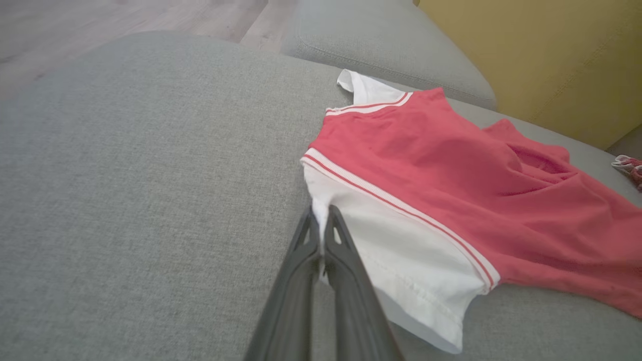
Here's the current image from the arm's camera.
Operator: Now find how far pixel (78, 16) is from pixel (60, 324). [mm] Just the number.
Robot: 1583
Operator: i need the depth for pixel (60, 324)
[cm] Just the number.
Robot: 11.5
